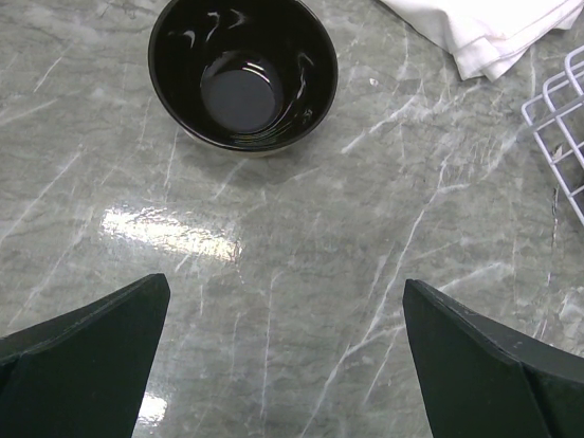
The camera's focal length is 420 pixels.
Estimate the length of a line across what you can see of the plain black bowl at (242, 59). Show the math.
Actual size ≈ 11.2 cm
Edges: (156, 22), (329, 108)
Size in pixels = √((329 - 156)² + (108 - 22)²) = 193 px
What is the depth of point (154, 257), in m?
0.28
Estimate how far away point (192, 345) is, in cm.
27.6
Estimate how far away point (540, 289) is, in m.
0.34
